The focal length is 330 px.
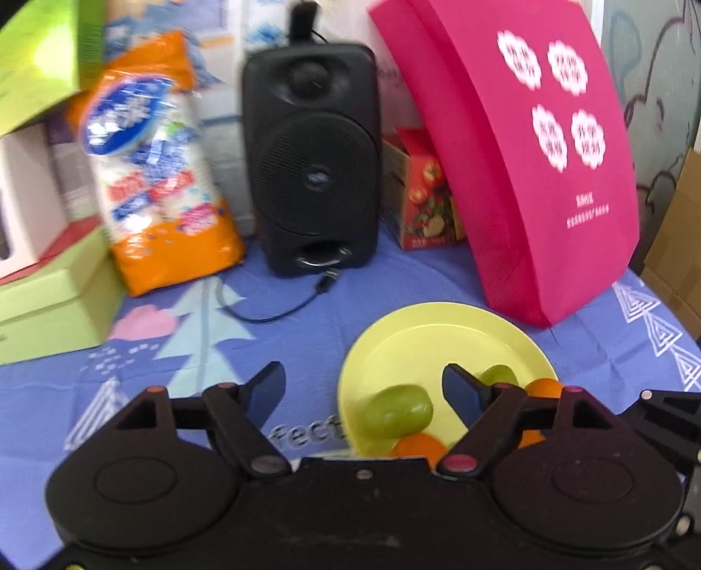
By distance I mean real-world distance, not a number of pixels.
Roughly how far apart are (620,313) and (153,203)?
1.770 ft

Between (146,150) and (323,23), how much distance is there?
23.8cm

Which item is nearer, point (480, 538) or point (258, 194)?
point (480, 538)

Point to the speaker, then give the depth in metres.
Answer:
(311, 157), 0.264 metres

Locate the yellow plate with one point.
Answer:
[421,333]

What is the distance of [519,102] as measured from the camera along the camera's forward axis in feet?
0.835

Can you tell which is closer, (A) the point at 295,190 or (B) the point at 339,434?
(B) the point at 339,434

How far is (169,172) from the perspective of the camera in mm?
268

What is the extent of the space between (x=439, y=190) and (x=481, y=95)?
0.399ft

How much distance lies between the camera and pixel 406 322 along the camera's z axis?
0.929ft

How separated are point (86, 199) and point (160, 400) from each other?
15.44 inches

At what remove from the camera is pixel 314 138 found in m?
0.255

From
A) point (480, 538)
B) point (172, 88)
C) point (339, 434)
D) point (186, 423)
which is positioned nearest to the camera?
point (480, 538)

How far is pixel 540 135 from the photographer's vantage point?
10.44 inches

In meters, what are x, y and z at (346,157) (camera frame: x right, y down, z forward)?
(-0.013, -0.116, 0.272)

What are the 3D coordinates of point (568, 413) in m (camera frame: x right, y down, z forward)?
(0.057, 0.034, 0.072)

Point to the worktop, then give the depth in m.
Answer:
(183, 333), 0.275 m

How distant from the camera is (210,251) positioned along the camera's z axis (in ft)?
1.039

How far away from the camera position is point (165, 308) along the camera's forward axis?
0.975ft

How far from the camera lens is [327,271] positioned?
33.9 cm
